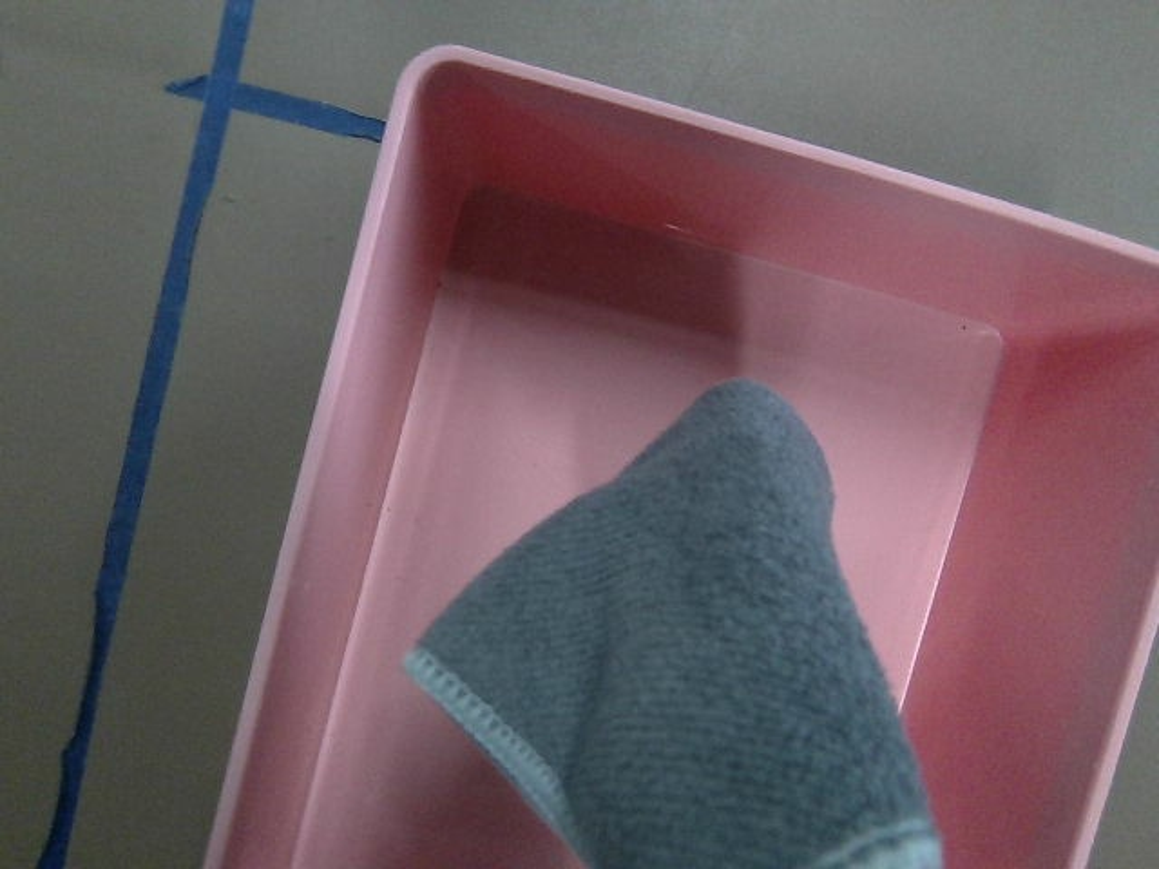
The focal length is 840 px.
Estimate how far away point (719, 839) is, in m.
0.13
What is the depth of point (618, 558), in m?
0.18
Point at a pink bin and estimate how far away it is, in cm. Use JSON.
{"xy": [585, 252], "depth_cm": 32.0}
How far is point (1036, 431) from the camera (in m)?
0.31
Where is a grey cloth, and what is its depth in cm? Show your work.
Pixel: (658, 661)
Edges: (561, 834), (852, 606)
Apparent size = sqrt((852 - 561)**2 + (834 - 606)**2) = 370 px
Actual size ~ 7.0 cm
Distance = focal length * actual size / apparent size = 840 * 7.0 / 370 = 15.9 cm
